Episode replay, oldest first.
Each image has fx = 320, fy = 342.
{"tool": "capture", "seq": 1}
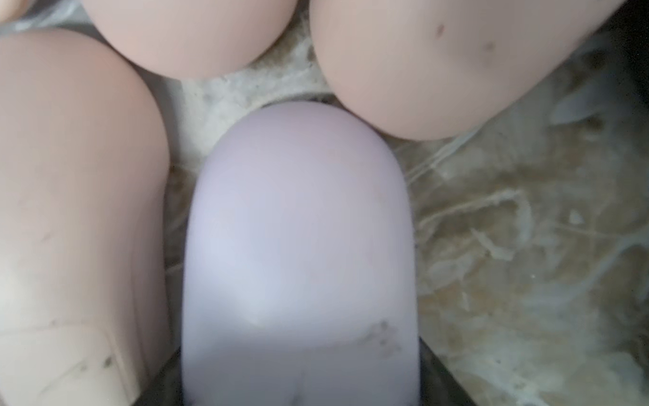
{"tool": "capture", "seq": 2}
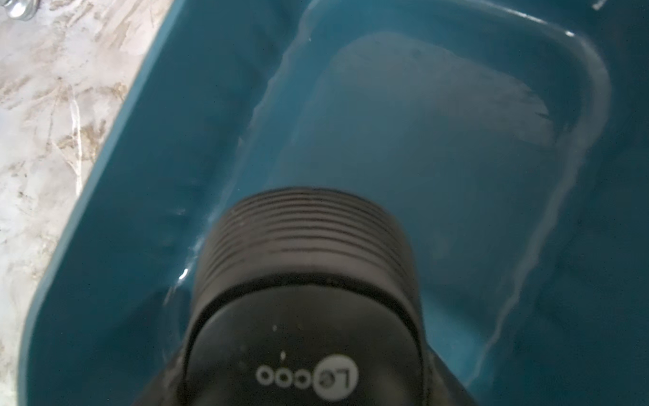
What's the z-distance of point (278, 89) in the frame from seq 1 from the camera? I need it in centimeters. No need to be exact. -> 9
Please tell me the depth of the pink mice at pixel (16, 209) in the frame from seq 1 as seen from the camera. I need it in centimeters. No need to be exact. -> 6
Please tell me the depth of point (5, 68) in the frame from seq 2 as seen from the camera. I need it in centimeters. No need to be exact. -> 23
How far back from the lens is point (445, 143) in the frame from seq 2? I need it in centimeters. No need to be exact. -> 14
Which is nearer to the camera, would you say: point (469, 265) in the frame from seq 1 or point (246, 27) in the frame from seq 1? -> point (246, 27) in the frame from seq 1
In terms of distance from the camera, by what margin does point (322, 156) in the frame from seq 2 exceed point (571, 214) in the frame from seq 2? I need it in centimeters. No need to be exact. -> 3
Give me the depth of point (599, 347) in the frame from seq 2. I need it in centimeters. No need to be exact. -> 9
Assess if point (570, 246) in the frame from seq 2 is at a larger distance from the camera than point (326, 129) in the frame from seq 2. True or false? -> false
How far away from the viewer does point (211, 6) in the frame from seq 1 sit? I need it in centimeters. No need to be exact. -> 6
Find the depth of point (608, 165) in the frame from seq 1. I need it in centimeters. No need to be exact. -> 10
